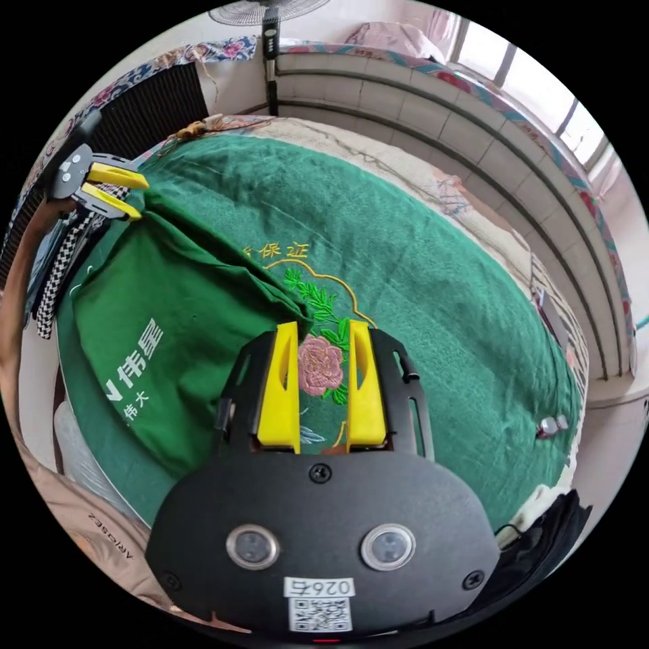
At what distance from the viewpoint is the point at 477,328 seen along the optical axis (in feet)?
0.755

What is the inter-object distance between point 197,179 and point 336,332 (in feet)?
1.566

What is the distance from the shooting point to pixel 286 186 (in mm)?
273

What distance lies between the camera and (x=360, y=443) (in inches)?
2.32

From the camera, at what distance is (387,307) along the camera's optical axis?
23.5cm

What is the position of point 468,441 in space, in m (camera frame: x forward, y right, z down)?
(0.191, 0.199, 0.160)

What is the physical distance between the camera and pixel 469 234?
0.296 metres

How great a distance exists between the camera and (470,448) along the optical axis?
0.617 ft

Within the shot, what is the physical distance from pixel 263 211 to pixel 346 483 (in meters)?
0.345

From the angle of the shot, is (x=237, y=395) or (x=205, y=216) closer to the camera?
(x=237, y=395)

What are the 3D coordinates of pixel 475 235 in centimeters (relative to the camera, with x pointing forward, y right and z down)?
(29.4, 30.9, -18.7)

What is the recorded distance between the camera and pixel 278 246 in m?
0.255

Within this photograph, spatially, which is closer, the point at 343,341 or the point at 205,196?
the point at 343,341

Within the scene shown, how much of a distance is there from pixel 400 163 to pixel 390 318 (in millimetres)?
416

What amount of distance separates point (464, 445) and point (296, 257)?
352mm

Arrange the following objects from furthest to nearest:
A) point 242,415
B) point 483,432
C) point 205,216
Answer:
1. point 205,216
2. point 483,432
3. point 242,415

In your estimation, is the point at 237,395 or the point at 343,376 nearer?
the point at 237,395

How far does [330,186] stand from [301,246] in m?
0.130

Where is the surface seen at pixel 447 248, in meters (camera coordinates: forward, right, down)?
(0.255, 0.197, -0.125)

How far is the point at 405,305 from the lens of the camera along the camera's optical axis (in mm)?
237

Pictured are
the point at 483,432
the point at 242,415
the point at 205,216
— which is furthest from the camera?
the point at 205,216

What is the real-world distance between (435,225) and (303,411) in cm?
34.9

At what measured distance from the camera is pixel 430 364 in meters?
0.216
